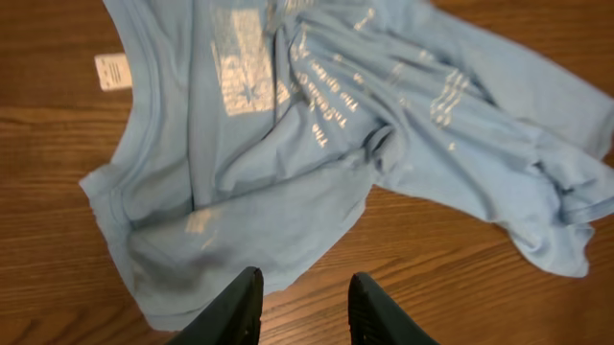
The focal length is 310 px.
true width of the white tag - 2 cm.
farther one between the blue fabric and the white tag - The blue fabric.
